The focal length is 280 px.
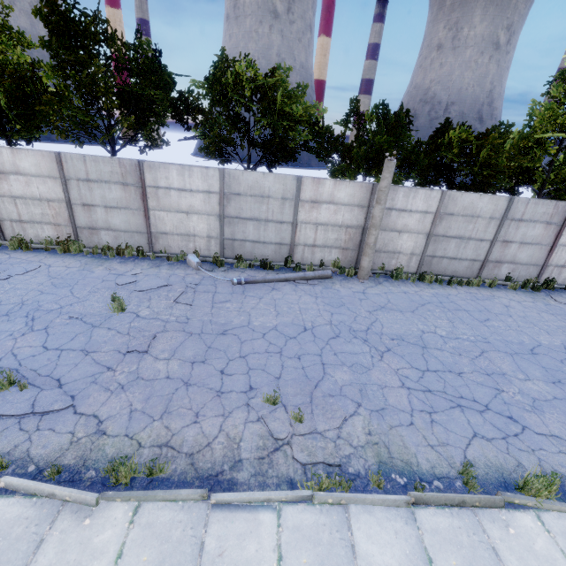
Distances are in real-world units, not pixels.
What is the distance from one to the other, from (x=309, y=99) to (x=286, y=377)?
7825 cm

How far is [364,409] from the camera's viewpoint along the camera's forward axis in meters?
5.87

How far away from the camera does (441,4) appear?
66000mm

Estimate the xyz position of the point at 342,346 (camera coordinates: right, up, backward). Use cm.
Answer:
(163, -172, -771)

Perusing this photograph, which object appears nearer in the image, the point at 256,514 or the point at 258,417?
the point at 256,514

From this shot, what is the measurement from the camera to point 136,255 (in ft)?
39.0

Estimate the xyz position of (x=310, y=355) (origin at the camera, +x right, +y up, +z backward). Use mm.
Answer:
(712, -1864, -7230)

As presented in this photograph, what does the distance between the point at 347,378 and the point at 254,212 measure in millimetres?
7680

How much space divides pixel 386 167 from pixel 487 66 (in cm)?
8346

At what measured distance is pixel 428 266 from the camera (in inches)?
507

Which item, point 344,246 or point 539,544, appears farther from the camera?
point 344,246

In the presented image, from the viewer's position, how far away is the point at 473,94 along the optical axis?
218 feet

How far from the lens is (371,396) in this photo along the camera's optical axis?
20.4ft

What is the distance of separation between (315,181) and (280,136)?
19.3 ft

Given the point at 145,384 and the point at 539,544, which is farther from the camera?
the point at 145,384

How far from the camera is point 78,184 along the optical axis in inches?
434

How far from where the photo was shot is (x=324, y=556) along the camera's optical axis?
3.69 meters

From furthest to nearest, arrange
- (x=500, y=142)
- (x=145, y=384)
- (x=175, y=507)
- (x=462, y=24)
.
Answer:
(x=462, y=24) > (x=500, y=142) > (x=145, y=384) > (x=175, y=507)

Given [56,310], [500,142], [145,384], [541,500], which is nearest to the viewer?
[541,500]

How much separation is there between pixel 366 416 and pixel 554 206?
1305 centimetres

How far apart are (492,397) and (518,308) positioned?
20.6 ft

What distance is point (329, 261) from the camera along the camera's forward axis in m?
12.7

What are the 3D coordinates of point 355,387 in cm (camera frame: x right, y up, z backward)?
(163, -237, -639)
